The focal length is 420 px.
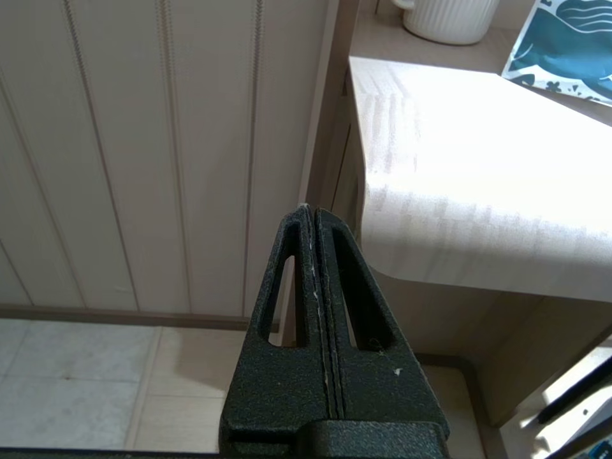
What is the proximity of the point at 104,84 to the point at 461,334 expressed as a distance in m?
0.90

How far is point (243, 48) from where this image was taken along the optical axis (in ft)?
1.75

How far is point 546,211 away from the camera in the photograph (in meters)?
0.30

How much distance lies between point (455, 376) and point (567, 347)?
1.093ft

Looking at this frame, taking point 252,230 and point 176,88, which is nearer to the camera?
point 176,88

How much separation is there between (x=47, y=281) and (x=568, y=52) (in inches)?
39.38

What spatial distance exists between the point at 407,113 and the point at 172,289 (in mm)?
726

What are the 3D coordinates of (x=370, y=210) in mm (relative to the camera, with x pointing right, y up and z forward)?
(45, 13, 296)

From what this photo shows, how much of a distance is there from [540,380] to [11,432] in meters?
1.08

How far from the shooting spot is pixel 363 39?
0.46 metres

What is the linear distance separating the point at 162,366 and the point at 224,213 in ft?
1.43

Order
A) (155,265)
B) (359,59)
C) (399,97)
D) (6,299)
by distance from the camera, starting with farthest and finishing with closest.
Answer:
(6,299)
(155,265)
(359,59)
(399,97)

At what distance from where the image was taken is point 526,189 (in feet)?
1.02

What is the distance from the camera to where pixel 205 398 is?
902 mm

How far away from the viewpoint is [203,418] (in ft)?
2.86

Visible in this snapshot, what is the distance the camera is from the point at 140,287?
92.2cm

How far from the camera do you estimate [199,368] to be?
3.097 ft

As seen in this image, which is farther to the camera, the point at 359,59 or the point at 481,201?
the point at 359,59

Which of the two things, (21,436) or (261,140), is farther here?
(21,436)

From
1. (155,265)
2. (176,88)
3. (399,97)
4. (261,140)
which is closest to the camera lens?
(399,97)

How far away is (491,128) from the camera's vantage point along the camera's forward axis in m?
0.36

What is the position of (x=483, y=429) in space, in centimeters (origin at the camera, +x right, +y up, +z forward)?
(40.9, -46.4, 97.7)

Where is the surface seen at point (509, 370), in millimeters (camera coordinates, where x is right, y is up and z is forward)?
(447, -311, 939)
